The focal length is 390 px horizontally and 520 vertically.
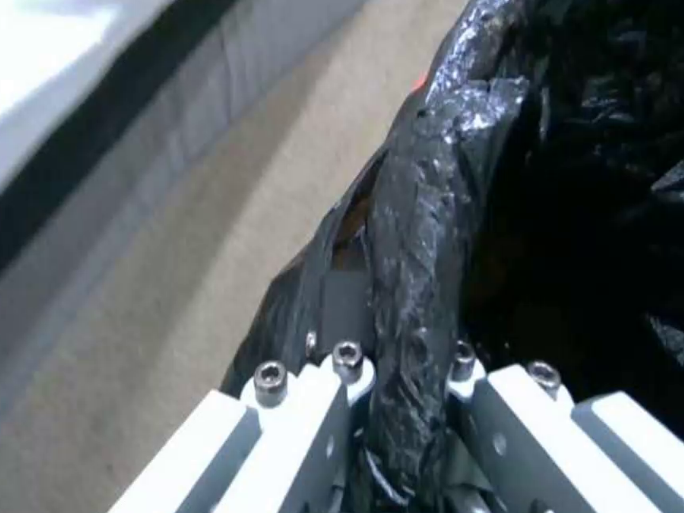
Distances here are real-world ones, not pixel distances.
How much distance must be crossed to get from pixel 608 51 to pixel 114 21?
0.340 m

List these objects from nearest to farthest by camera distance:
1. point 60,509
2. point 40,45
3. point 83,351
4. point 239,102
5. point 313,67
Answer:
point 40,45 → point 60,509 → point 83,351 → point 239,102 → point 313,67

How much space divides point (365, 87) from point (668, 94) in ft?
2.089

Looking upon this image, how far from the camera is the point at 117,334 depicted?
0.507 meters

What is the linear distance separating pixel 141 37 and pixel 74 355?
0.319m

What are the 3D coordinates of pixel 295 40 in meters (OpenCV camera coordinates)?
(-0.089, -0.315, 0.755)

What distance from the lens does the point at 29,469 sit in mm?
428

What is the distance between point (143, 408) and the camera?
46.5 centimetres

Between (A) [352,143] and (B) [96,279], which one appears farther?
(A) [352,143]

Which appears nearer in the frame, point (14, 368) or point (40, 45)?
point (40, 45)

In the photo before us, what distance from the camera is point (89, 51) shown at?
0.978ft

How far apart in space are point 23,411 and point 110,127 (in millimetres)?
294

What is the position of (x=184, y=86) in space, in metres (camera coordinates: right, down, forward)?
(-0.217, -0.176, 0.536)

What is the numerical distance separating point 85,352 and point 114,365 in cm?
4.2

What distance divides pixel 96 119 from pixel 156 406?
259mm

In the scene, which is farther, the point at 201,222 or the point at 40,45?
the point at 201,222

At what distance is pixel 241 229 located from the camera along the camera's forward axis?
597 mm

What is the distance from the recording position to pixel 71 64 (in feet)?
0.948

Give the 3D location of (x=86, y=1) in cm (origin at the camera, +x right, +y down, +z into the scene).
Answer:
(-18.9, -14.2, 28.6)

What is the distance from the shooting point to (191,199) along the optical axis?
61.6 cm

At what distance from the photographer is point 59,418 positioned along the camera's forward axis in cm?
45.5

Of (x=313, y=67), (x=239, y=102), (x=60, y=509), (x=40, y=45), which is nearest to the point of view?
(x=40, y=45)

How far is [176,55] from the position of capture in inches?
17.18
